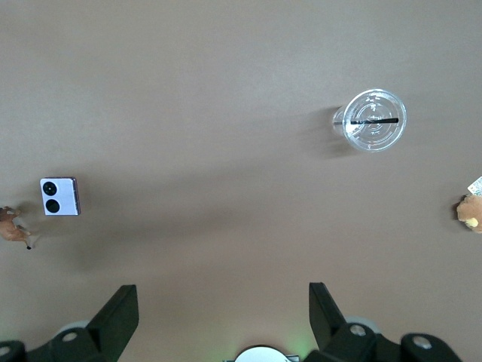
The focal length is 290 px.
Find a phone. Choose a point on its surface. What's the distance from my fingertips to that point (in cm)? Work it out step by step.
Where the fingertips would meet: pixel (223, 288), depth ≈ 16.4 cm
Phone: pixel (59, 196), depth ≈ 63.3 cm
Ahead = object depth − fingertip depth = 63.3 − 16.4 = 46.9 cm
Right of the fingertips ≈ -39.0 cm
Down from the fingertips ≈ -2.9 cm
Straight-line distance = √(ahead² + right² + down²) = √(46.9² + (-39.0)² + (-2.9)²) = 61.1 cm
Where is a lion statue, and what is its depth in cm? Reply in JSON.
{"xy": [13, 227], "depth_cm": 63.7}
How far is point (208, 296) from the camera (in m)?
0.68
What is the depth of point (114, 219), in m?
0.65
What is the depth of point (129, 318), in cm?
13.9
